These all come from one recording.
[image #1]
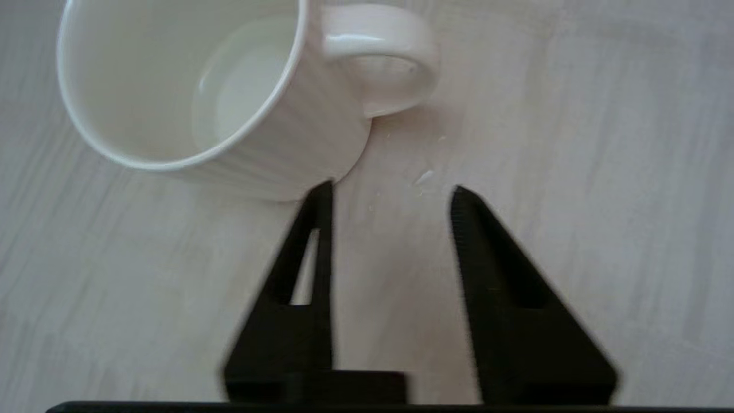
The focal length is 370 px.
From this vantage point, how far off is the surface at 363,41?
Approximately 0.123 meters.
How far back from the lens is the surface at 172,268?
Approximately 0.215 meters.
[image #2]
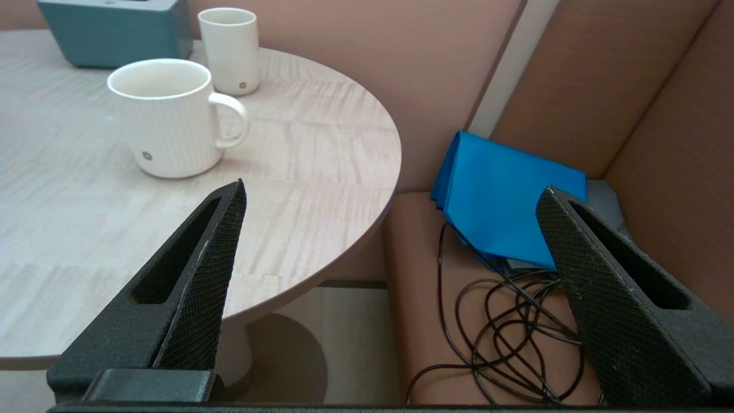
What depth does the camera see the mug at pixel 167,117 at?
Approximately 0.332 meters.
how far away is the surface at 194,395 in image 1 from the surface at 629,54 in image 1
Approximately 0.279 meters.
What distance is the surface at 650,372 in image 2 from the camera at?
Approximately 0.071 meters.
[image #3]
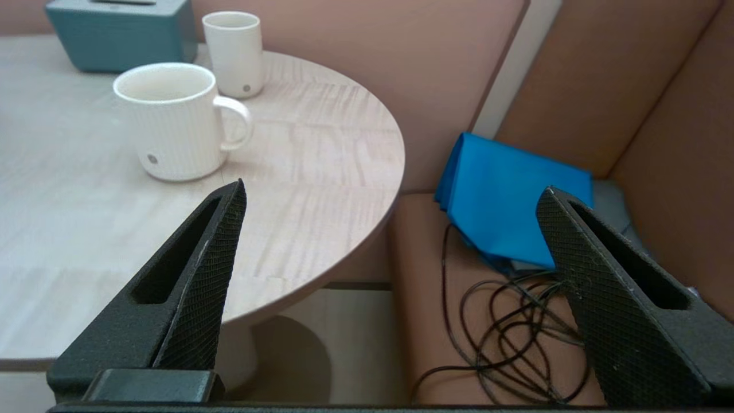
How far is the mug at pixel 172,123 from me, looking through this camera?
Approximately 0.338 meters.
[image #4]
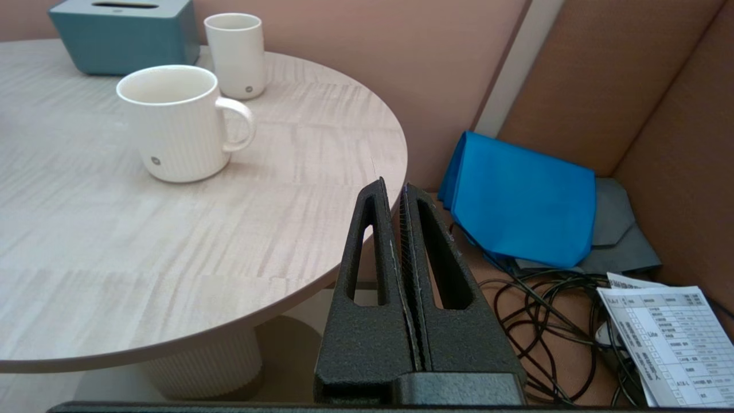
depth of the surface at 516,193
Approximately 0.697 meters.
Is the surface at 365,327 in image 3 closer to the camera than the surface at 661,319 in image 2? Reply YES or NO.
NO.
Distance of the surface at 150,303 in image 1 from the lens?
Approximately 0.217 meters.
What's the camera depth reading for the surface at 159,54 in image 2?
Approximately 0.541 meters.
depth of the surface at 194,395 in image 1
Approximately 0.201 meters.
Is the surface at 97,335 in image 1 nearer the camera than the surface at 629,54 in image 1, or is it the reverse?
The surface at 629,54 in image 1.
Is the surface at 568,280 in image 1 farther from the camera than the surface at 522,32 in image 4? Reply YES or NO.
NO.
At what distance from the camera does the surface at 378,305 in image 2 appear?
Approximately 1.089 meters.
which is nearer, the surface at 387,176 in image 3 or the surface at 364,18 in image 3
The surface at 387,176 in image 3.
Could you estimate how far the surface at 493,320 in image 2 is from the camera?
Approximately 0.615 meters.
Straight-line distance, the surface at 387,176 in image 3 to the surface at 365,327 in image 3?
Approximately 0.720 meters.
